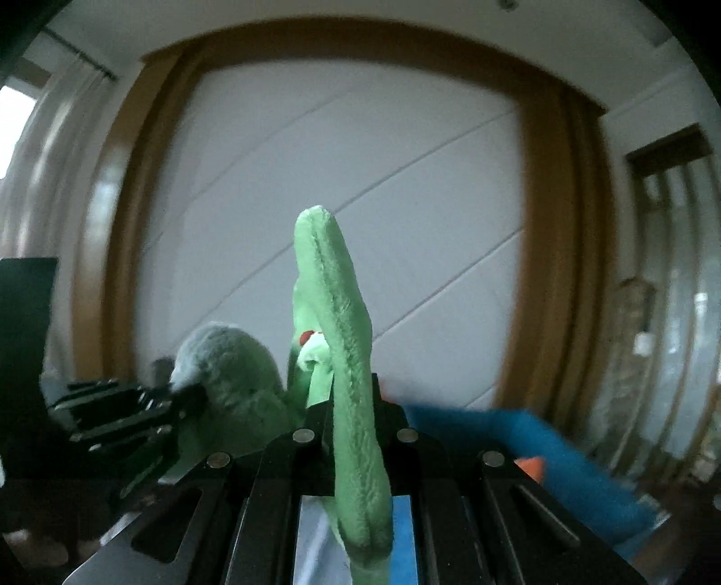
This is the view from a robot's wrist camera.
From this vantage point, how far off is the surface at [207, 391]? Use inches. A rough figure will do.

About 5in.

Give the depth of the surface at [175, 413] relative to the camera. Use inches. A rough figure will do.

Close to 5in.

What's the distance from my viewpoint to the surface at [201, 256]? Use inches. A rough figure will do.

About 35in.

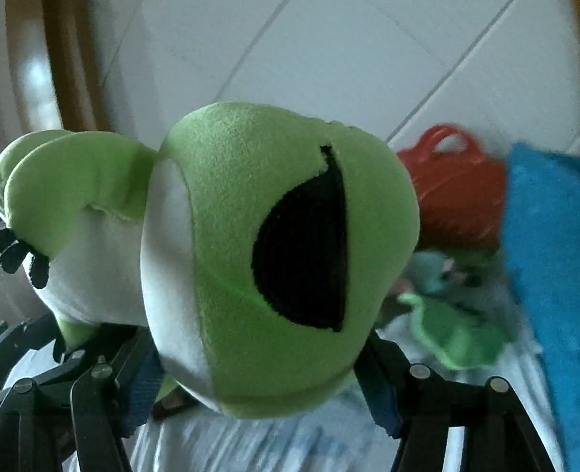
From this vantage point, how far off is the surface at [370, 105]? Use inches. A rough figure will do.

About 26in.

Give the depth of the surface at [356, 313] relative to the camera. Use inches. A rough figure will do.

Close to 3in.

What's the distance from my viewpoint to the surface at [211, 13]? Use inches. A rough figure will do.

About 24in.

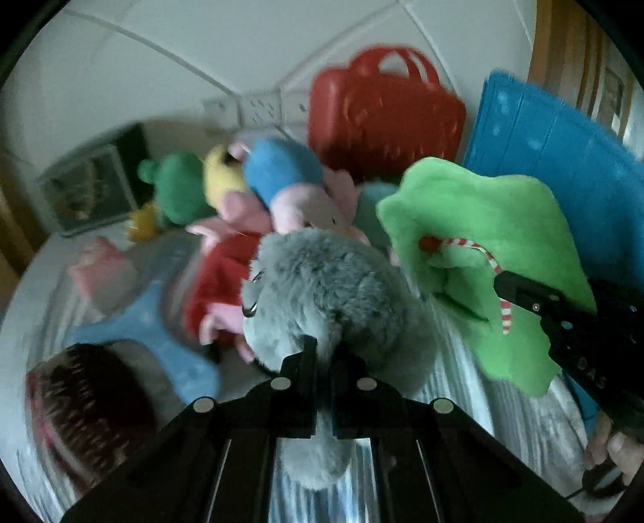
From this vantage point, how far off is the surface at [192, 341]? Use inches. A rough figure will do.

About 9in.

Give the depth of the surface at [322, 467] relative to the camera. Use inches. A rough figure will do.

Close to 3in.

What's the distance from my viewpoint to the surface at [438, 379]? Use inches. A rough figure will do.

About 9in.

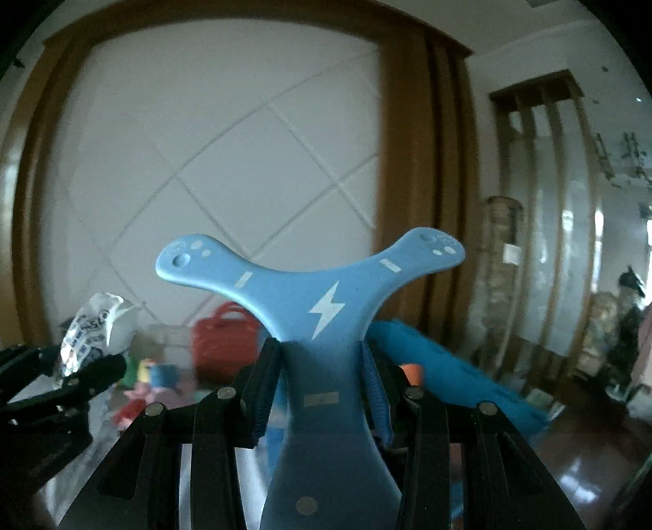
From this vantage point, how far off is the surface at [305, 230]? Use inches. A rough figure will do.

About 35in.

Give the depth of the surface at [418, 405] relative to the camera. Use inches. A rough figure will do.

Close to 3in.

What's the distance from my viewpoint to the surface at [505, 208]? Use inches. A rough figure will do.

About 38in.

